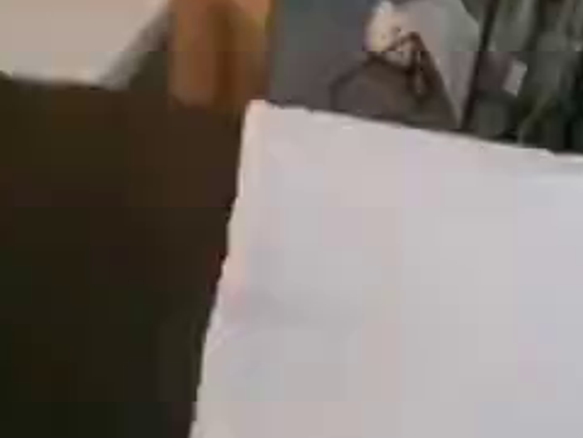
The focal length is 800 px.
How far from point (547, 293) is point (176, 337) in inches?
9.10

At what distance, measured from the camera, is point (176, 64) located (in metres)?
1.325

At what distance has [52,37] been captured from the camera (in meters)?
0.835

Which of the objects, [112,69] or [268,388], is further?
[112,69]

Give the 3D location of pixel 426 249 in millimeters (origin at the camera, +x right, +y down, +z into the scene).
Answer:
(88, 20, 513)

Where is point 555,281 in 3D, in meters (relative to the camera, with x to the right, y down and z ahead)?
(0.168, 0.039, 0.497)

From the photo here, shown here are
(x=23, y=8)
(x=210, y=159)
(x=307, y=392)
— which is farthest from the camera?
(x=23, y=8)

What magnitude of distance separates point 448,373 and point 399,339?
0.112 ft

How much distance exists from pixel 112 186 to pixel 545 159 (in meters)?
0.381

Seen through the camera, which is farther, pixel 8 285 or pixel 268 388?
pixel 8 285

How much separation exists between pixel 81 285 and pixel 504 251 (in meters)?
0.271

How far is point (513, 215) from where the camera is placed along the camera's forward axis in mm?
585

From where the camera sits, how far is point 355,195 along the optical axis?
578 millimetres

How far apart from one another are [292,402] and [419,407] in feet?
0.193

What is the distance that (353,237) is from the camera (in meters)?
0.517

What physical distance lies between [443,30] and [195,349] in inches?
126.27

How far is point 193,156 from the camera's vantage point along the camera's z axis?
1.999 feet

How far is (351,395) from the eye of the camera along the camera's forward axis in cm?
36.2

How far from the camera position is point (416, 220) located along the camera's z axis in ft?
1.815

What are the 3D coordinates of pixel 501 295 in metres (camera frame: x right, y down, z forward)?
(0.127, 0.046, 0.471)

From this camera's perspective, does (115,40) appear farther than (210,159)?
Yes

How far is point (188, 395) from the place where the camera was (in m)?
0.356

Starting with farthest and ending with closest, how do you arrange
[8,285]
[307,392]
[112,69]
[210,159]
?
[112,69] > [210,159] > [8,285] > [307,392]
